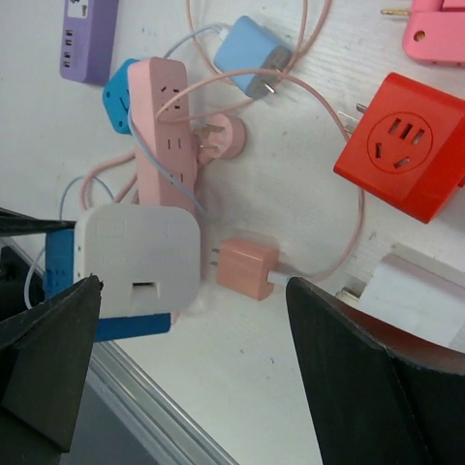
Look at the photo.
Operator: If I wanted my jaws lined up with the white adapter at x=140, y=249, how far would I slide sideways (inches)?
Robot: 1.1 left
Operator: What is the depth gap between the gripper fingertips and the white adapter at x=140, y=249, along the approach direction only (inches)? Number only.
Robot: 1.5
